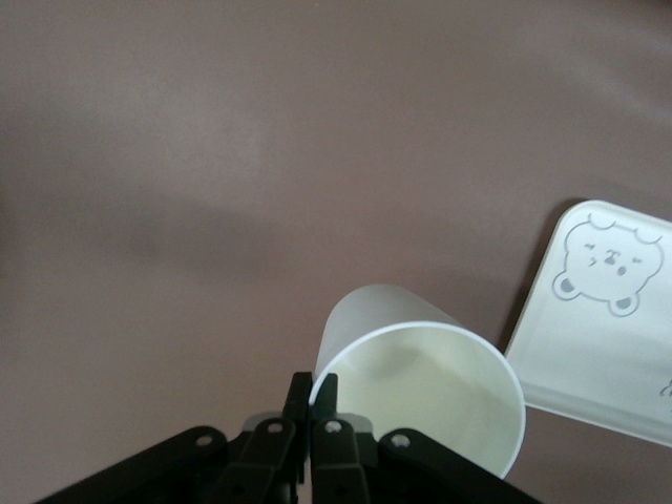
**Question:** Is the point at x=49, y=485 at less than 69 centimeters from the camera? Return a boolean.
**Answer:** true

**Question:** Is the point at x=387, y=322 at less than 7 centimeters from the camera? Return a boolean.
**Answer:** false

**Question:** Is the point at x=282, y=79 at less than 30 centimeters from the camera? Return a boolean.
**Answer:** false

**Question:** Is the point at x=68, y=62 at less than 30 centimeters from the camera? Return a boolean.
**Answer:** false

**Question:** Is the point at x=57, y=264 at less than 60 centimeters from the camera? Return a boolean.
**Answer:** true

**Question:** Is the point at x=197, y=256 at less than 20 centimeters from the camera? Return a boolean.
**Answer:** false

